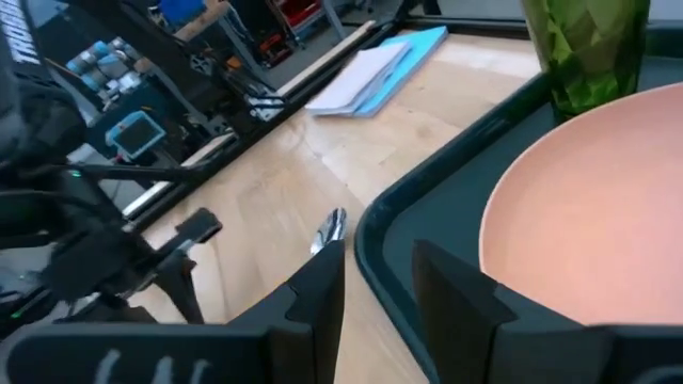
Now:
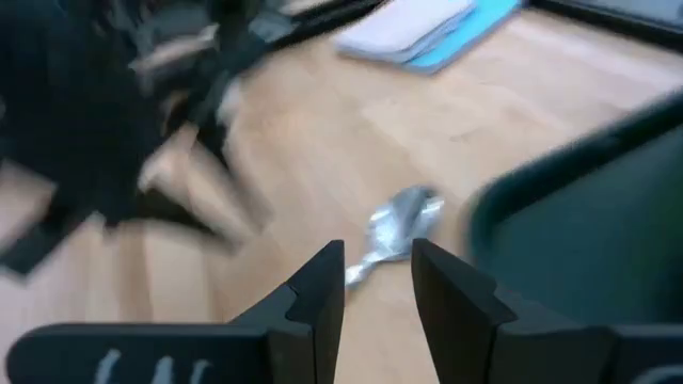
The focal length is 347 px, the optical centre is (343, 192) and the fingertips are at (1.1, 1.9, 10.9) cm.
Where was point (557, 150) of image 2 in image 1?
[431, 156]
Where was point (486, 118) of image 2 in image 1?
[405, 141]
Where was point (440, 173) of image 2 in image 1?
[364, 195]
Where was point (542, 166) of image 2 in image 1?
[420, 172]
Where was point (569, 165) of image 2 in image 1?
[443, 165]
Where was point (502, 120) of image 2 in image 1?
[415, 138]
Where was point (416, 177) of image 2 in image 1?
[349, 202]
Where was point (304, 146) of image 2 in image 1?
[285, 196]
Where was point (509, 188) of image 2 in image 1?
[387, 197]
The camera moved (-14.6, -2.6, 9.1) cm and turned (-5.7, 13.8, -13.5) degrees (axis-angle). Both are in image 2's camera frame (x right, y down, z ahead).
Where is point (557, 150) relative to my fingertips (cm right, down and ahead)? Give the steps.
Match in image 1: (431, 156)
Lens distortion: small
Without the rotation = (431, 156) rotated by (5.7, -13.8, 13.5) degrees = (357, 134)
Parallax in x = 357 − 557 = -200 px
Pixels from centre = 357 − 343 = 14 px
Depth = (focal length × move right − pixels from centre × move ahead) / parallax = (347 × (-14.6) − 14 × 9.1) / (-200) = (-5066.2 − 127.4) / (-200) = -5193.6 / (-200) = 26.0 cm
Right of the camera ≈ 16.2 cm
Down from the camera ≈ -3.2 cm
Offset = (right, down, depth) − fingertips = (16.2, -3.2, 26.0) − (1.1, 1.9, 10.9) = (15.1, -5.1, 15.1) cm
Would the fingertips close on that exact spot? no
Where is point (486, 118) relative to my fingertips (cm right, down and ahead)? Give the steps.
Match in image 1: (405, 141)
Lens distortion: small
Without the rotation = (405, 141) rotated by (5.7, -13.8, 13.5) degrees = (336, 113)
Parallax in x = 336 − 486 = -150 px
Pixels from centre = 336 − 343 = -7 px
Depth = (focal length × move right − pixels from centre × move ahead) / parallax = (347 × (-14.6) − (-7) × 9.1) / (-150) = (-5066.2 − (-63.7)) / (-150) = -5002.5 / (-150) = 33.4 cm
Right of the camera = (x − centre x) × depth / focal length = (486 − 343) × 33.4 / 347 = 13.8 cm
Down from the camera = (y − centre y) × depth / focal length = (118 − 192) × 33.4 / 347 = -7.1 cm
Offset = (right, down, depth) − fingertips = (13.8, -7.1, 33.4) − (1.1, 1.9, 10.9) = (12.7, -9.0, 22.5) cm
Would the fingertips close on that exact spot? no
